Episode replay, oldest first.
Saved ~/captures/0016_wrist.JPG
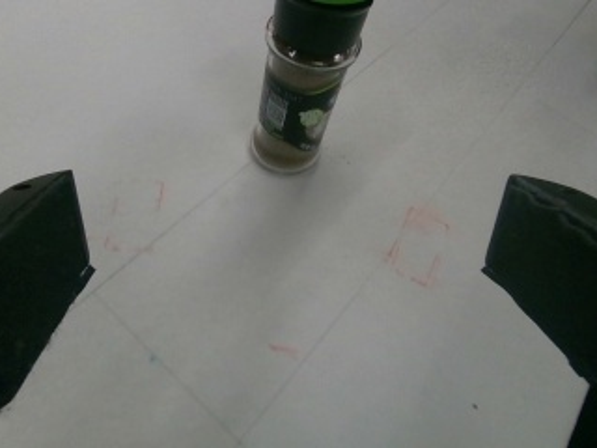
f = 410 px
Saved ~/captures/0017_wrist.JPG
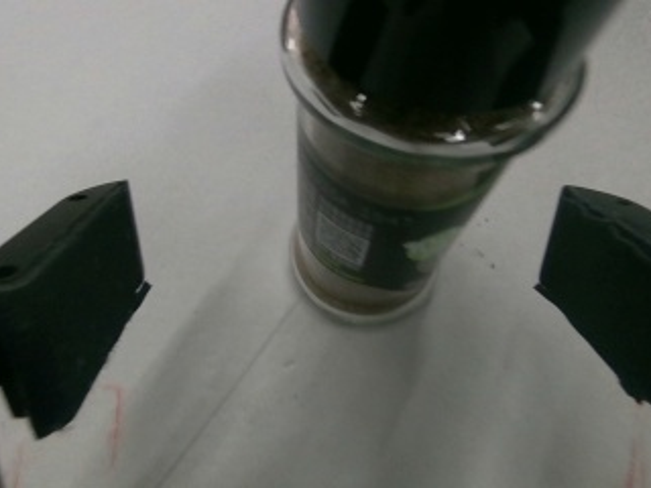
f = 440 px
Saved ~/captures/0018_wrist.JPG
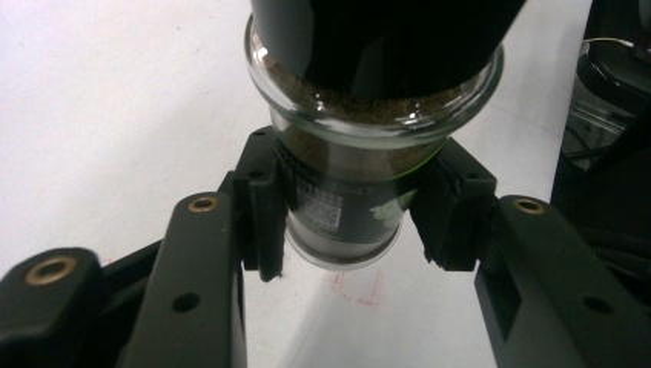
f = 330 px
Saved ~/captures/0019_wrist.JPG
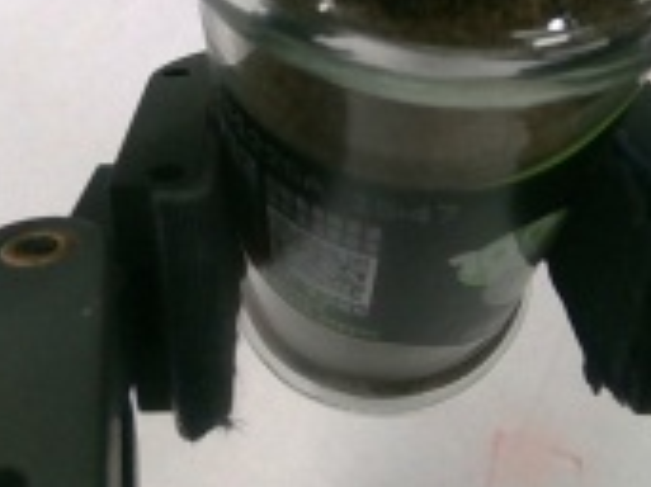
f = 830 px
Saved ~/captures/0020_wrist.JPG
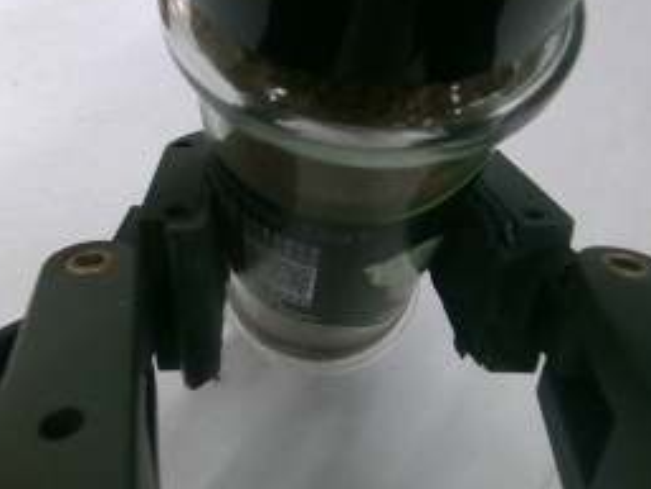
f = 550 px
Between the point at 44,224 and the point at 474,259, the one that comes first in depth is the point at 474,259.
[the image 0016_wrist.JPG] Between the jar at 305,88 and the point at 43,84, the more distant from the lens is the point at 43,84.
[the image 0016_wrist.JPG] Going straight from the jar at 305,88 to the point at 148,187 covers 0.096 metres.
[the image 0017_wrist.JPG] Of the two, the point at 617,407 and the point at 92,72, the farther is the point at 92,72.
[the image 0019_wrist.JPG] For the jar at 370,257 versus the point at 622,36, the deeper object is the jar at 370,257.
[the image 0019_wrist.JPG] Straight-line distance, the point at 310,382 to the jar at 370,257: 0.043 metres.
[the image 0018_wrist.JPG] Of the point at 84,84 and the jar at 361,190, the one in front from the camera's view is the jar at 361,190.
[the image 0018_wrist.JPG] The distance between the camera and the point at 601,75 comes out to 0.676 metres.
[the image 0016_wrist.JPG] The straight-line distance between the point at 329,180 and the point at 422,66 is 0.138 metres.
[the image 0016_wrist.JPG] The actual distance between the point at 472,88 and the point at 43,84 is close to 0.291 metres.
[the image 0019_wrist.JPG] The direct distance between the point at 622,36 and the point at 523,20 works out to 0.008 metres.
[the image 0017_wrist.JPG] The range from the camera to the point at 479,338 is 0.120 metres.
